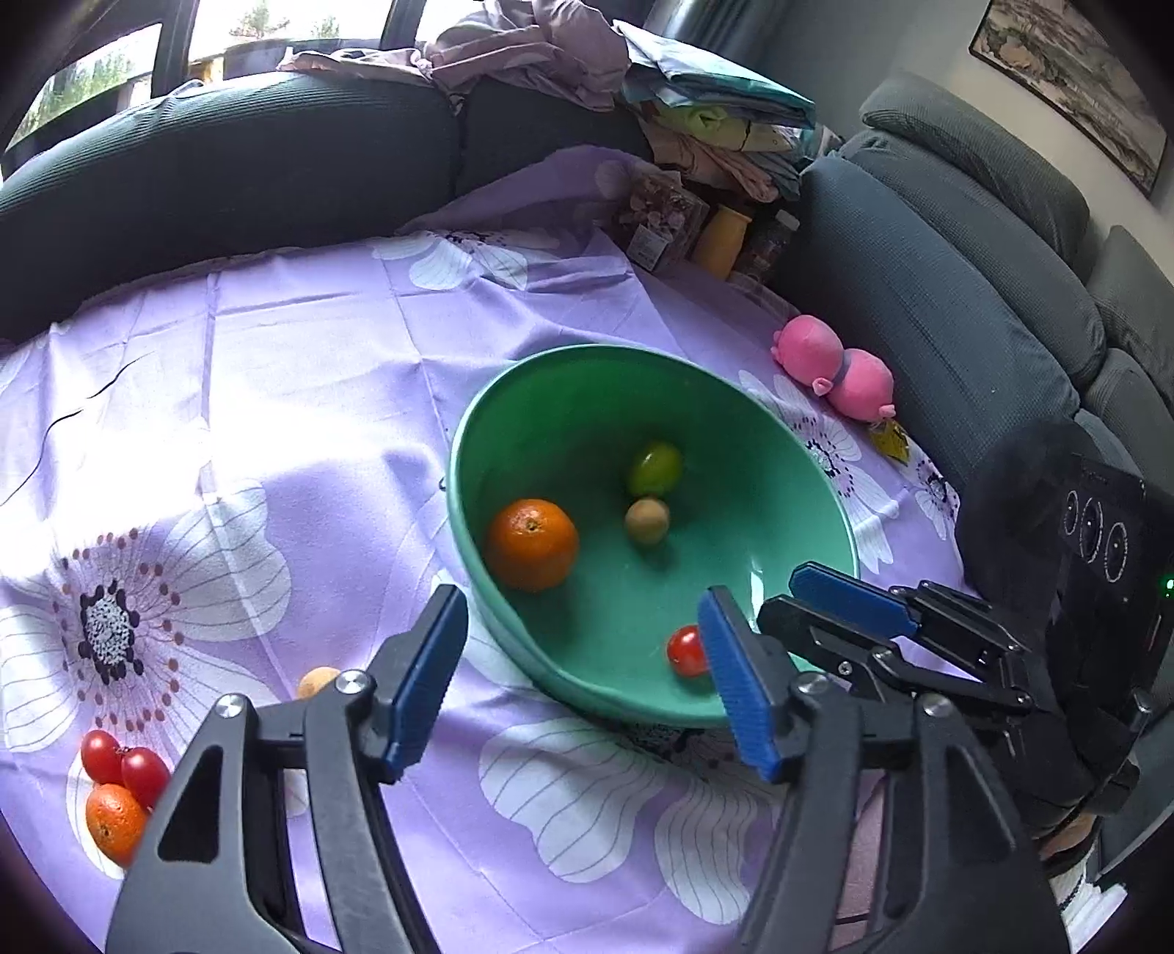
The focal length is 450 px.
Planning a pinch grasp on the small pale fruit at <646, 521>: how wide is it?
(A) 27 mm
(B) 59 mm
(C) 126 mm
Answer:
A
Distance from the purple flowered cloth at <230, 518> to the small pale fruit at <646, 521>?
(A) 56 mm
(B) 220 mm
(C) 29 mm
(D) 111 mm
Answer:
B
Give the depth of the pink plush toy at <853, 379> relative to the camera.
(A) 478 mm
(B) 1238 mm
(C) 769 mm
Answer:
A
